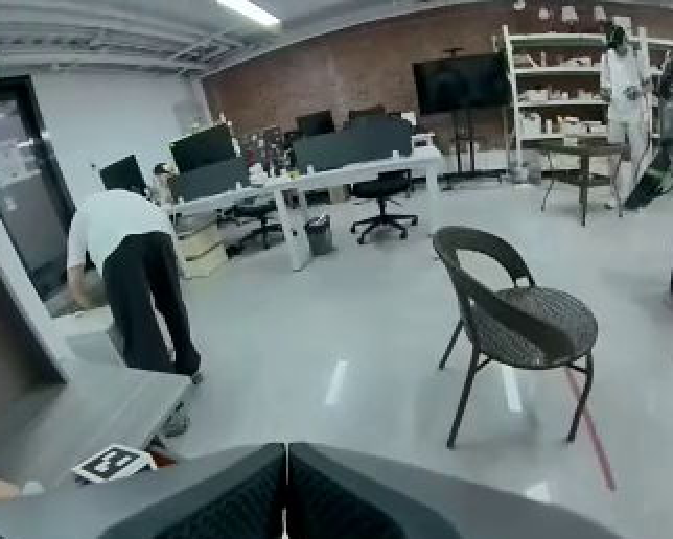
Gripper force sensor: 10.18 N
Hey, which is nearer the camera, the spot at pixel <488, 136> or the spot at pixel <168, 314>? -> the spot at pixel <168, 314>
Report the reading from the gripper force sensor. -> The gripper force sensor reads 10.18 N.
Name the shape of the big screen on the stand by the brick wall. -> Flat and rectangular
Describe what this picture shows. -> An office with a brick wall, desks with monitors, a dark woven chair on a shiny floor, a person bending over on the left and another person standing near white shelves on the right.
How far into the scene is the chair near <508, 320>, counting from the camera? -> 2.4 feet
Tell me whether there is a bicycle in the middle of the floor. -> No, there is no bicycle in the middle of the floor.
